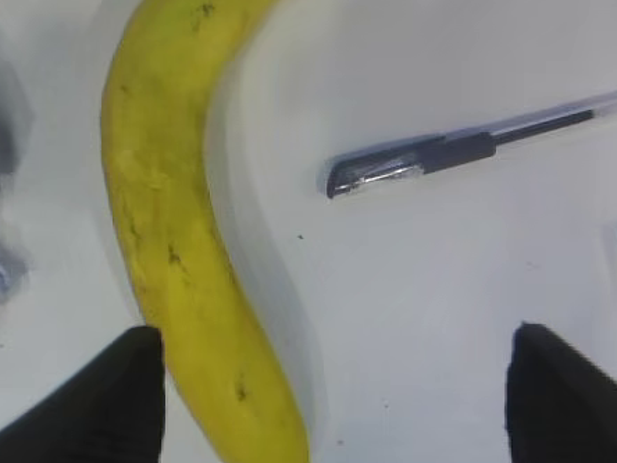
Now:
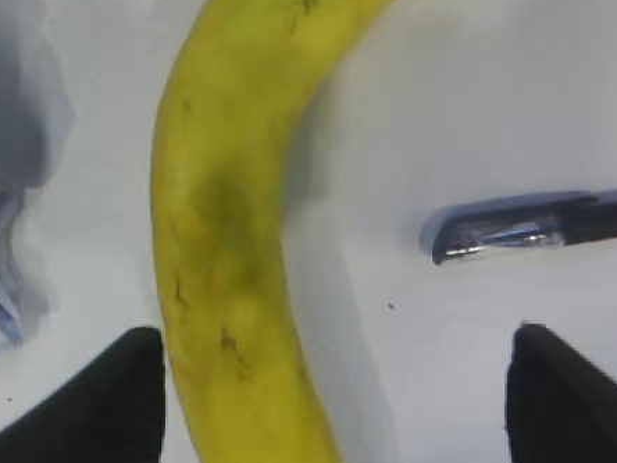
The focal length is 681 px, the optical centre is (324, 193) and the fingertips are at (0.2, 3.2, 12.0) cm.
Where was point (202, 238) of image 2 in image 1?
[146, 184]
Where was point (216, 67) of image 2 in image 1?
[143, 59]
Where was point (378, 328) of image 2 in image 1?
[292, 254]
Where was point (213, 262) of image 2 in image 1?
[156, 201]
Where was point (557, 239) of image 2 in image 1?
[418, 170]
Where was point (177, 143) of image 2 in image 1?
[120, 117]
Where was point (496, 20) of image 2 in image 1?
[353, 13]
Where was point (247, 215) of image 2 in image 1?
[180, 165]
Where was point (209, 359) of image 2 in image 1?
[161, 275]
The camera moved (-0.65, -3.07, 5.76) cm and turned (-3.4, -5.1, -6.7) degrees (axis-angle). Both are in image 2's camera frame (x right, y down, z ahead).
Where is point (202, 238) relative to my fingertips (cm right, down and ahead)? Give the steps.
Match in image 1: (146, 184)
Lens distortion: small
Corrected for the turn = (146, 184) rotated by (3.4, 5.1, 6.7) degrees = (213, 127)
Shift in y = 127 - 238 = -111 px
Pixels from centre = 127 - 193 = -66 px
Depth = (focal length * move down - pixels from centre * move ahead) / shift = (681 * (-3.07) - (-66) * 5.76) / (-111) = (-2090.67 - (-380.16)) / (-111) = -1710.51 / (-111) = 15.4 cm
Right of the camera = (x - centre x) * depth / focal length = (202 - 324) * 15.4 / 681 = -2.8 cm
Down from the camera = (y - centre y) * depth / focal length = (238 - 193) * 15.4 / 681 = 1.0 cm
Offset = (right, down, depth) - fingertips = (-2.8, 1.0, 15.4) - (0.2, 3.2, 12.0) = (-3.0, -2.2, 3.4) cm
Between the fingers? no
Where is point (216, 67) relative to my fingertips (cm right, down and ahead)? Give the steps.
Match in image 1: (143, 59)
Lens distortion: small
Corrected for the turn = (143, 59) rotated by (3.4, 5.1, 6.7) degrees = (223, 3)
Shift in y = 3 - 67 = -64 px
Pixels from centre = 3 - 193 = -190 px
Depth = (focal length * move down - pixels from centre * move ahead) / shift = (681 * (-3.07) - (-190) * 5.76) / (-64) = (-2090.67 - (-1094.4)) / (-64) = -996.27 / (-64) = 15.6 cm
Right of the camera = (x - centre x) * depth / focal length = (216 - 324) * 15.6 / 681 = -2.5 cm
Down from the camera = (y - centre y) * depth / focal length = (67 - 193) * 15.6 / 681 = -2.9 cm
Offset = (right, down, depth) - fingertips = (-2.5, -2.9, 15.6) - (0.2, 3.2, 12.0) = (-2.7, -6.1, 3.6) cm
Between the fingers? no
